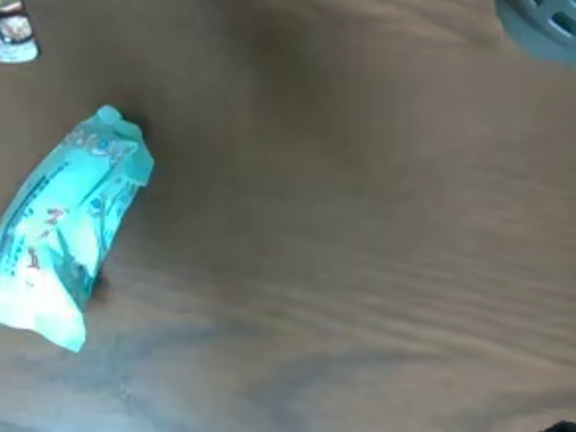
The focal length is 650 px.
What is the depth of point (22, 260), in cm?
28.5
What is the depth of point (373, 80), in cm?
37.1
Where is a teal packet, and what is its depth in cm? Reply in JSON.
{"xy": [38, 266], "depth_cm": 28.5}
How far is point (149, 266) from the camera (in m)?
0.342
